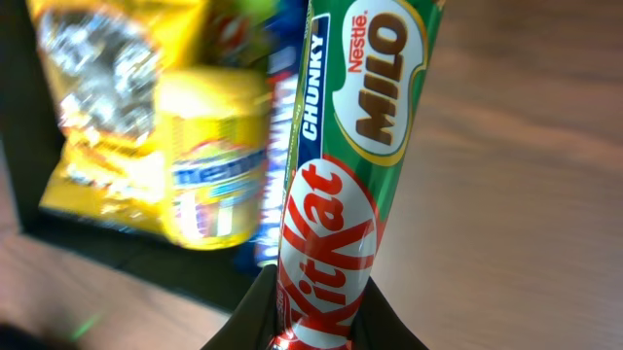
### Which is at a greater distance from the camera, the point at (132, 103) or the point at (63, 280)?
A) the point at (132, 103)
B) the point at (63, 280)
B) the point at (63, 280)

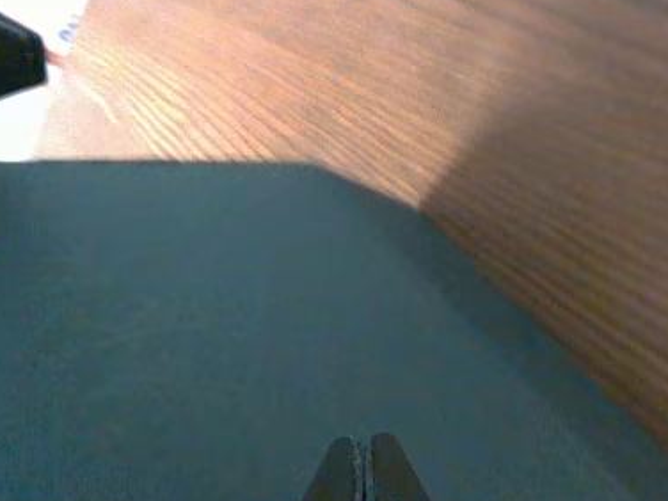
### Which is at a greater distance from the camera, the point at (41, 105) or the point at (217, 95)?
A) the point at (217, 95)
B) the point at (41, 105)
B) the point at (41, 105)

